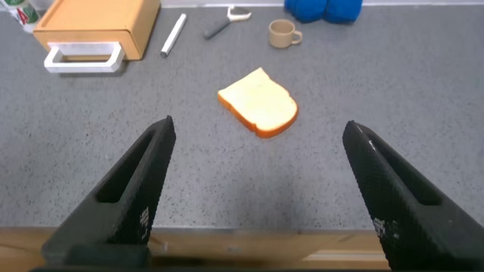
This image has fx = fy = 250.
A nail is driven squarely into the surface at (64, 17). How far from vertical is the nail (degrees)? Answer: 2°
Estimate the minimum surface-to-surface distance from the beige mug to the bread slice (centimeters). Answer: 9.6 cm
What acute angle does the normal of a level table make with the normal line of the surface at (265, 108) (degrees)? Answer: 1°
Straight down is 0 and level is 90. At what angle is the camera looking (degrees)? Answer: 32°
